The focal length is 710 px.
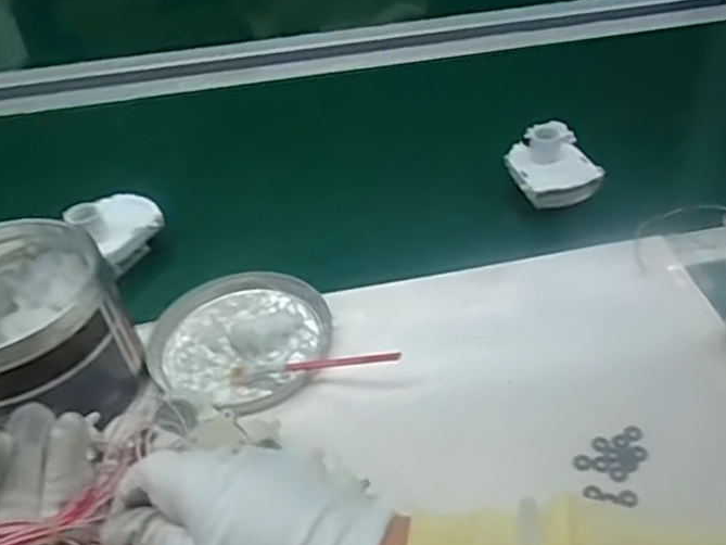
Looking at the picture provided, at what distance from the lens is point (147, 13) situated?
1.267 metres

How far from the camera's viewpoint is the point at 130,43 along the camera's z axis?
4.270ft

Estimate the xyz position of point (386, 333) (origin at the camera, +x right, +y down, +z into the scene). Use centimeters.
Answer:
(1.9, 4.5, 51.7)

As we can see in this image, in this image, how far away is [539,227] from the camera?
112.7cm

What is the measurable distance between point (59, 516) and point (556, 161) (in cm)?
45.7

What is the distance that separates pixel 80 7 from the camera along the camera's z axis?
1.293 m

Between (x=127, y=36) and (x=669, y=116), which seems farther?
(x=127, y=36)

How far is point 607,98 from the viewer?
3.232ft

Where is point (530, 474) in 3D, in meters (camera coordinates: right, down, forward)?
(0.107, 0.129, 0.442)

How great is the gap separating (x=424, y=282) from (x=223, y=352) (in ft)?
0.513

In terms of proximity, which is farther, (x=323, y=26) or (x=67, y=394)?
(x=323, y=26)

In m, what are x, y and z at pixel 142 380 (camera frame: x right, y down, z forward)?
(-0.149, 0.074, 0.503)

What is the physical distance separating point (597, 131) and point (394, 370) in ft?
2.152

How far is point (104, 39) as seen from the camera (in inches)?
51.70

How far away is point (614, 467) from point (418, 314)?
0.174 metres

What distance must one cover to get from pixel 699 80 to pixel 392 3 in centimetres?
58.2

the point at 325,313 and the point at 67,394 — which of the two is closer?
the point at 67,394

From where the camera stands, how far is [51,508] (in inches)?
13.81

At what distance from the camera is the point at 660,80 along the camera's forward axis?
93.3 centimetres

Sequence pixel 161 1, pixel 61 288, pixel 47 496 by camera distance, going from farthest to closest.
pixel 161 1 > pixel 61 288 > pixel 47 496

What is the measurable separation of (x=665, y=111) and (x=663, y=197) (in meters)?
0.123

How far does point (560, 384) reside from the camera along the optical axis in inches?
18.35

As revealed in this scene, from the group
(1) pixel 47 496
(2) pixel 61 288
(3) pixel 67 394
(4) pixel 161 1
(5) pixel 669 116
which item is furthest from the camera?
(4) pixel 161 1
